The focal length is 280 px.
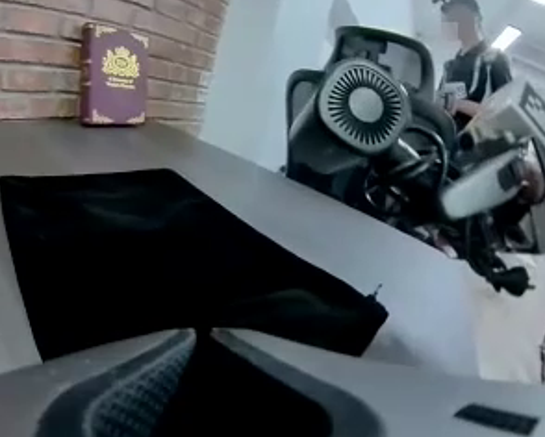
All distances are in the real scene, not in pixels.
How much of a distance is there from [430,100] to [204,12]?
0.712 m

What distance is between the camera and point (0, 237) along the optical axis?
17.0 cm

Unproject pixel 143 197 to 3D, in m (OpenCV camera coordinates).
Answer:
(-0.155, -0.024, 0.314)

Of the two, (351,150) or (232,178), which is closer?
(351,150)

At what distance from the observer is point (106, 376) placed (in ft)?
0.210

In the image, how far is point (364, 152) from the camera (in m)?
0.197

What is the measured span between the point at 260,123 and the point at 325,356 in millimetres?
916

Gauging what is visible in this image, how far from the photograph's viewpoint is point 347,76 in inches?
7.43

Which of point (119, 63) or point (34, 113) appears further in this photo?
point (119, 63)

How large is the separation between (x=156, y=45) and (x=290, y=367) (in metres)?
0.812

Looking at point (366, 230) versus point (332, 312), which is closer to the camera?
point (332, 312)

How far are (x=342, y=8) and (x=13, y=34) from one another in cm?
132.1

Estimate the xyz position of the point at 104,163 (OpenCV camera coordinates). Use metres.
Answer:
(-0.254, -0.082, 0.370)

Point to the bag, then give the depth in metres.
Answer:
(154, 250), 0.241 metres

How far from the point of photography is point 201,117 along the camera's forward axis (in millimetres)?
937

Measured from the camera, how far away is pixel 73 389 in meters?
0.055

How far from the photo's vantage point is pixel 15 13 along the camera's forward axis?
295mm

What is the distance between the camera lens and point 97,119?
0.498m
